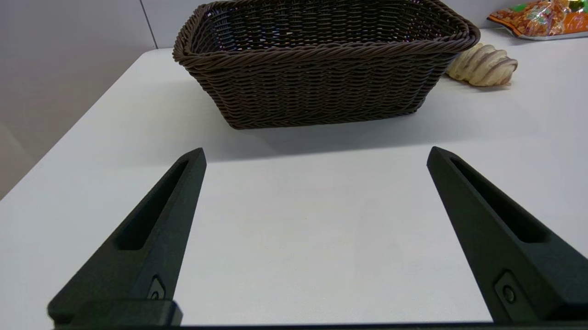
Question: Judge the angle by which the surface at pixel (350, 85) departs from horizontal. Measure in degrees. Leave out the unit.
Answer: 69

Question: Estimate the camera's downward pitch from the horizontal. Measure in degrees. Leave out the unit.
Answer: 41

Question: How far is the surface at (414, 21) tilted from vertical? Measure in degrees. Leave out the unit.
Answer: 10

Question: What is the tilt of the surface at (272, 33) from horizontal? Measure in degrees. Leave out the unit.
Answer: 89

